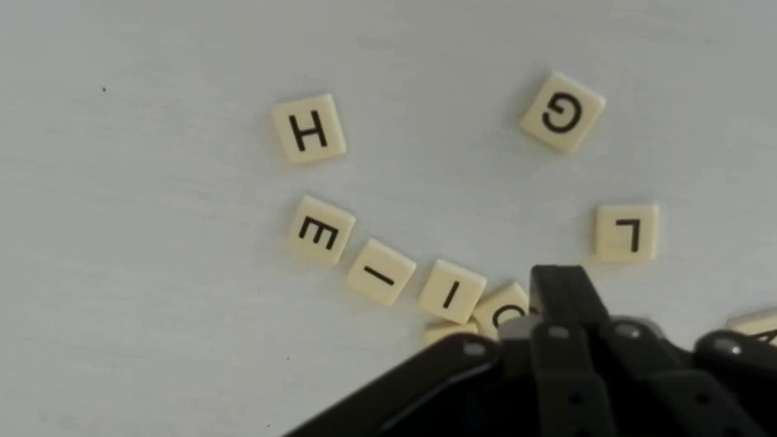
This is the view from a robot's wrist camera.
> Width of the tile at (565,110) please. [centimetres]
approximately 1.9 centimetres
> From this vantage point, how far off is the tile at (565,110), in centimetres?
approximately 17.7 centimetres
